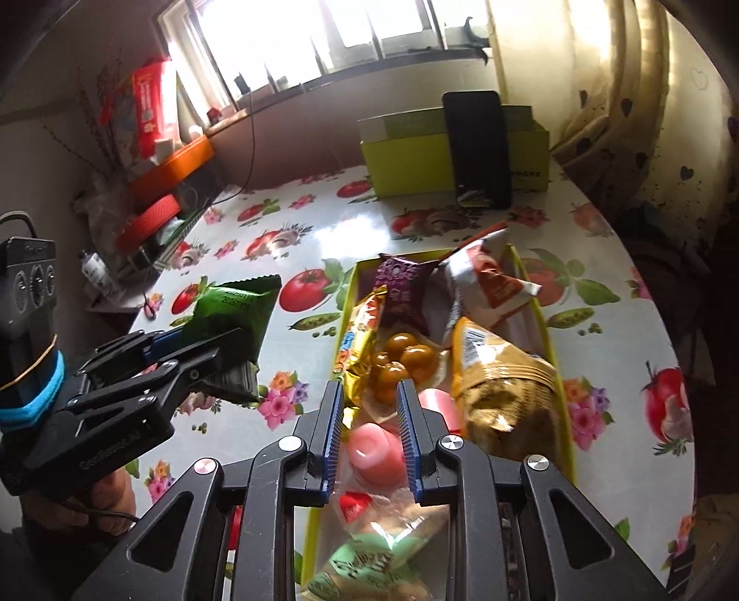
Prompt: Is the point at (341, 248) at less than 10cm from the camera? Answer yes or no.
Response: no

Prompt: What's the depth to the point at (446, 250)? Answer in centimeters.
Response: Close to 25.1cm.

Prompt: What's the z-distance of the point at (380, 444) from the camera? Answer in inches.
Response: 5.8in or so.

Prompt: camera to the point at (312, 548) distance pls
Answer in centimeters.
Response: Roughly 12.8cm.

